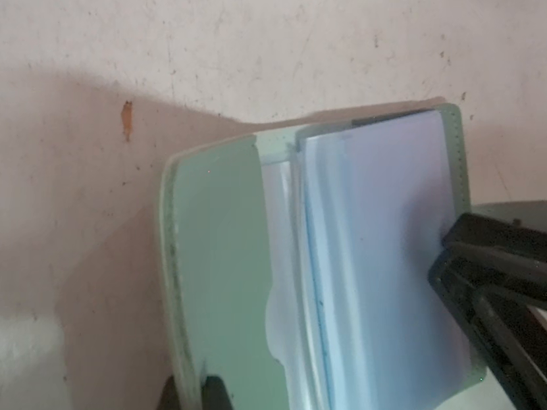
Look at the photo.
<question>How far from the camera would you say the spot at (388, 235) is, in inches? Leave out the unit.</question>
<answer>6.0</answer>
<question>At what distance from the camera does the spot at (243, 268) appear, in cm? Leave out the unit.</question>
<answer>11.8</answer>
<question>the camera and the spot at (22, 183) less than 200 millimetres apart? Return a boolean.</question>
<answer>True</answer>
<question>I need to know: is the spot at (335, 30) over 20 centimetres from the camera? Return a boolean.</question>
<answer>False</answer>
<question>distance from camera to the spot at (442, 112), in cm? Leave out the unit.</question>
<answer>17.1</answer>
